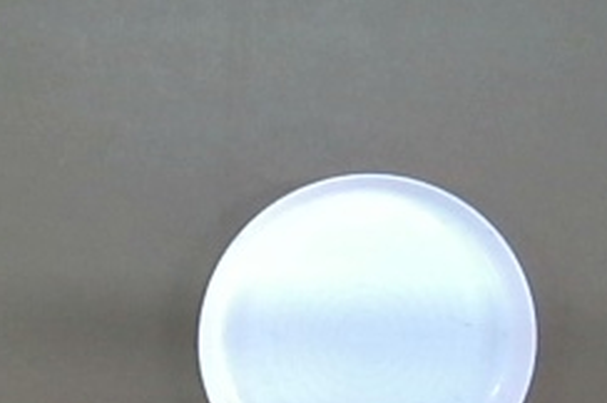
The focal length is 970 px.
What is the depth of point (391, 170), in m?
0.526
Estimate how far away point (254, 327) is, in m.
0.540
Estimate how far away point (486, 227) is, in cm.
51.8
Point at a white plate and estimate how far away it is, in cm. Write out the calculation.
Location: (364, 339)
Edges: (200, 339), (536, 339)
Apparent size = 536 - 200 = 336 px
Physical size: about 18.6 cm
Distance from the camera = focal length * physical size / apparent size = 970 * 18.6 / 336 = 53.7 cm
